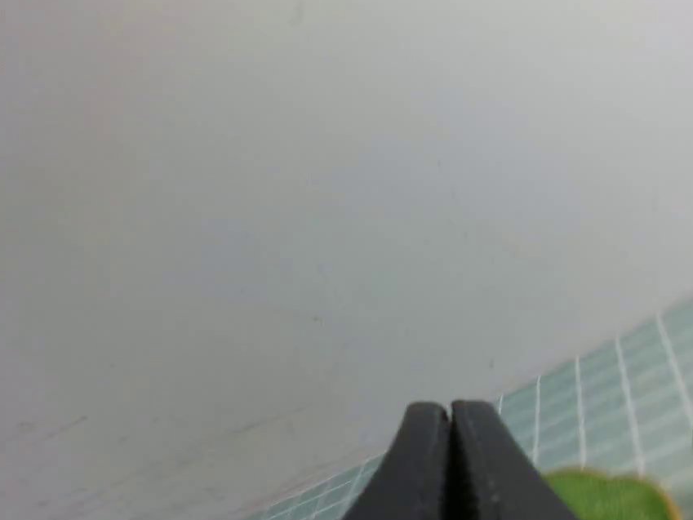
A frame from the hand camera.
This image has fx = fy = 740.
Input: Does the spot at pixel (374, 6) lie beyond 1000 mm of the camera?
Output: No
Input: Find how much deeper the spot at pixel (51, 318) is than the spot at pixel (526, 237) in this image. [millimeters] Reply in plain English.
Output: I'd say 116 mm.
Input: Find the distance between the spot at pixel (356, 369) and the camera. [millimeters] Reply in plain English.
Output: I'd say 846 mm.
